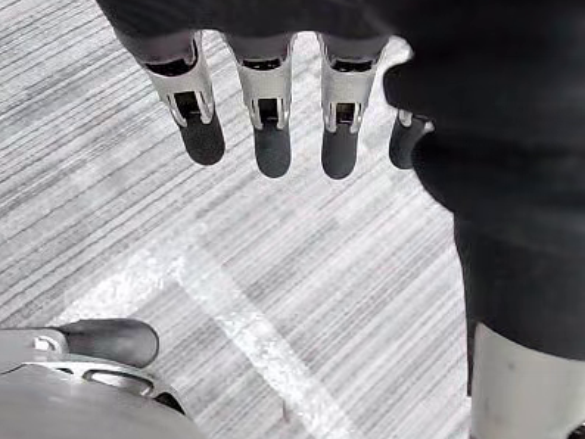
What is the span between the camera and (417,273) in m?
0.670

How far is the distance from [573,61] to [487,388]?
0.177 feet

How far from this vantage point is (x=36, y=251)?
0.546 metres

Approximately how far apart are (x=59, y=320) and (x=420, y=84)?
573 mm

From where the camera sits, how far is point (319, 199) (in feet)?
2.136

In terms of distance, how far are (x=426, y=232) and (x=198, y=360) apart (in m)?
0.389

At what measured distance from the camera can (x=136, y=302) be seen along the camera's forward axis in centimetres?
56.1

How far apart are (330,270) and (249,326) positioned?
0.461ft

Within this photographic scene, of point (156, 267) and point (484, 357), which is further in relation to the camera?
point (156, 267)

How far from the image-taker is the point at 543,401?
6.7 centimetres

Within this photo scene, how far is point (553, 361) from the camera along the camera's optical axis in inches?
2.49

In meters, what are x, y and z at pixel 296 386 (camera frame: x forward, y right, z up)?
(0.588, 0.006, -0.230)

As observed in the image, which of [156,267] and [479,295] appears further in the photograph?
[156,267]

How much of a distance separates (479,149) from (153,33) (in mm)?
77

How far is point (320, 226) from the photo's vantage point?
64.4 centimetres

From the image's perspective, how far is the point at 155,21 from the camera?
0.100 meters

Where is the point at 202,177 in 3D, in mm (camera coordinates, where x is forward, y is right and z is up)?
(615, -119, 53)

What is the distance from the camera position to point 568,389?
2.51 inches

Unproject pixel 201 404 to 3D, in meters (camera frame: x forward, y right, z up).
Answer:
(0.553, -0.118, -0.237)

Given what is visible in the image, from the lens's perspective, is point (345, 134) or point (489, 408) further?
point (345, 134)

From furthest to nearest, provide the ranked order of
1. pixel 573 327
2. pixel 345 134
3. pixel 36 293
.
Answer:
pixel 36 293 > pixel 345 134 > pixel 573 327

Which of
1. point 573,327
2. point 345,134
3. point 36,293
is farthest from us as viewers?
point 36,293

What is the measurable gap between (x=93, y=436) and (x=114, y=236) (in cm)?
41.2
